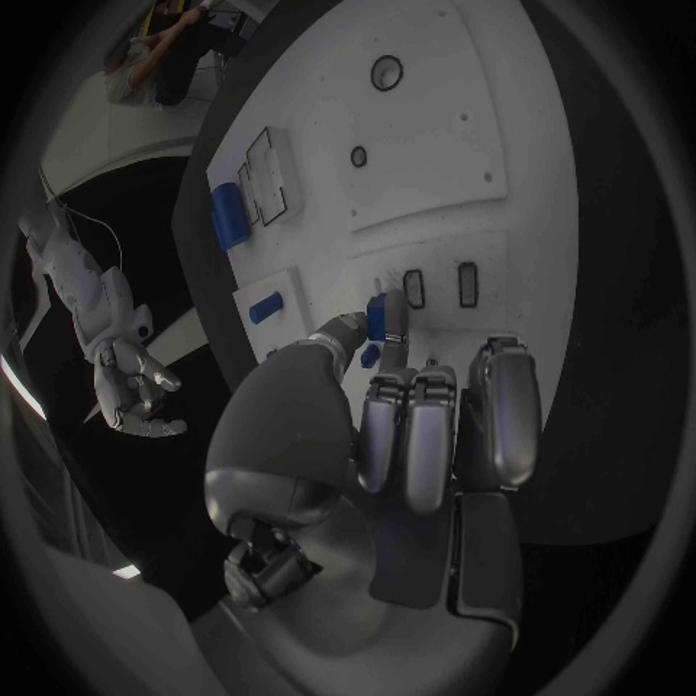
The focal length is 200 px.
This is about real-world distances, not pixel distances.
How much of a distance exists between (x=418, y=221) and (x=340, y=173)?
0.204ft

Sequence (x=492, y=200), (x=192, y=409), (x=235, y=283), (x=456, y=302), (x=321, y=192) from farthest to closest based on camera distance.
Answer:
(x=192, y=409) → (x=235, y=283) → (x=321, y=192) → (x=456, y=302) → (x=492, y=200)

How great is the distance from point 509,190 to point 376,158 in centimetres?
8.3

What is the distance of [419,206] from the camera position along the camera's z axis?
0.105 m

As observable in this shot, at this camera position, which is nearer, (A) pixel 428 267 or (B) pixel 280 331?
(A) pixel 428 267

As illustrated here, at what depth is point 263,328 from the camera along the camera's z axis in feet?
0.842

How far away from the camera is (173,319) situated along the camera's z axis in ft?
3.409

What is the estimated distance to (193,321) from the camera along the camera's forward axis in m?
1.187

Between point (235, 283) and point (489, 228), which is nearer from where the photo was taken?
point (489, 228)

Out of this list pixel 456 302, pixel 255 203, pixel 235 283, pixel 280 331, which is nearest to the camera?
pixel 456 302

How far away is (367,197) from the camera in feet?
0.392

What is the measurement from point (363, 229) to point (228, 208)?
16.4 centimetres

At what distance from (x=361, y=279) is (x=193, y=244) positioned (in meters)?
0.437

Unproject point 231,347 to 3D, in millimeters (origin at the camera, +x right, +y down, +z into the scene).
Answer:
(-285, -4, 421)

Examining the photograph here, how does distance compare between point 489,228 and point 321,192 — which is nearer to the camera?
point 489,228

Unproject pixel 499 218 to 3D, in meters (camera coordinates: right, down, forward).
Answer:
(0.087, -0.062, 0.088)

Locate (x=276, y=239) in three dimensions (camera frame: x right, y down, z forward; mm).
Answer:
(-81, -95, 194)

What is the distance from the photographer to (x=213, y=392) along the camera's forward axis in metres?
1.183

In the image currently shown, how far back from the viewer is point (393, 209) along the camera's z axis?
11.4cm

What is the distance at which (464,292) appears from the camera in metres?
0.112

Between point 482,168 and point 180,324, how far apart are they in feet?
5.416

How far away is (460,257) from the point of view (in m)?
0.105

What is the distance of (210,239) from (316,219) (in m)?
0.268
